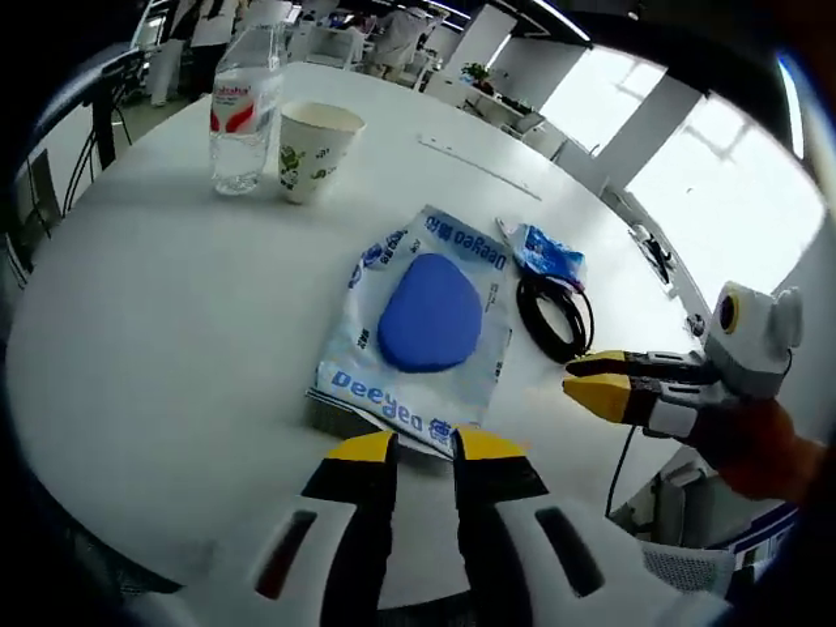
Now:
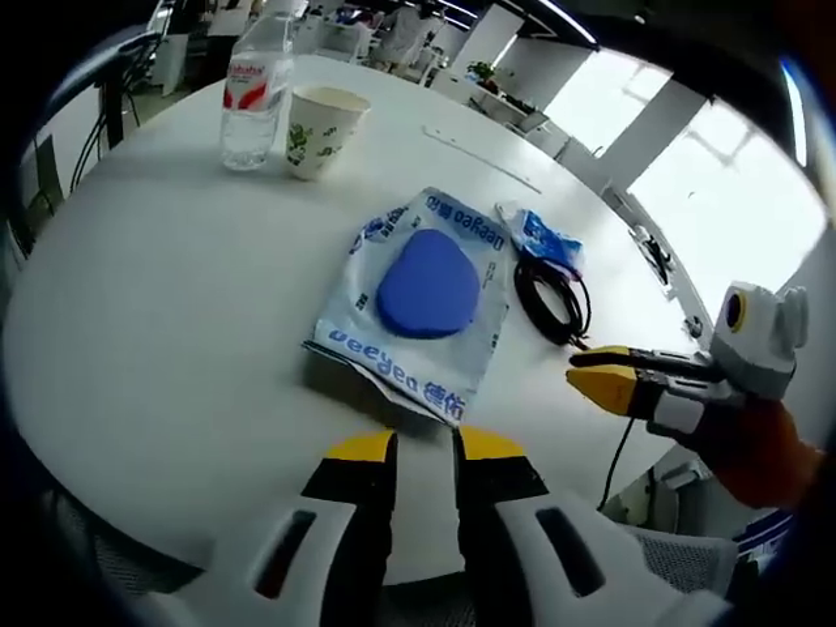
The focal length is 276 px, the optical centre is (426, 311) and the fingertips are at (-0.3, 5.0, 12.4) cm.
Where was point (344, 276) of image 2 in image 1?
[344, 312]
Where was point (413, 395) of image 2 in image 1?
[418, 435]
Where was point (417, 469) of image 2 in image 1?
[418, 494]
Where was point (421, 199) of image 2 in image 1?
[420, 220]
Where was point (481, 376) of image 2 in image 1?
[485, 408]
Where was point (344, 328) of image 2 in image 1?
[346, 369]
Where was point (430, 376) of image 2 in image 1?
[435, 412]
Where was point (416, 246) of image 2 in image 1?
[416, 272]
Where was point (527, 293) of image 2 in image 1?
[529, 312]
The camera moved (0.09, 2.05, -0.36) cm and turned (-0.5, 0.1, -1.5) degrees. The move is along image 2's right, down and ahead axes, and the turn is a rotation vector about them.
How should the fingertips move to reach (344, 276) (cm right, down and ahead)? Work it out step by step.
Match in image 1: (344, 312)
Lens distortion: too large to triangulate
Depth by eye ≈ 17.4 cm
Right of the camera ≈ -5.4 cm
Down from the camera ≈ -2.3 cm
From the fingertips = (right, down, depth) - fingertips = (-5.4, -2.3, 17.4) - (-0.3, 5.0, 12.4) = (-5.1, -7.3, 5.0) cm
Between the fingers? no
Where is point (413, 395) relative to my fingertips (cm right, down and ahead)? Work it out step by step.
Match in image 1: (418, 435)
Lens distortion: too large to triangulate
Depth by eye ≈ 14.0 cm
Right of the camera = (x - centre x) * depth / focal length = (413 - 426) * 14.0 / 276 = -0.7 cm
Down from the camera = (y - centre y) * depth / focal length = (395 - 311) * 14.0 / 276 = 4.3 cm
From the fingertips = (right, down, depth) - fingertips = (-0.7, 4.3, 14.0) - (-0.3, 5.0, 12.4) = (-0.4, -0.7, 1.6) cm
Between the fingers? no
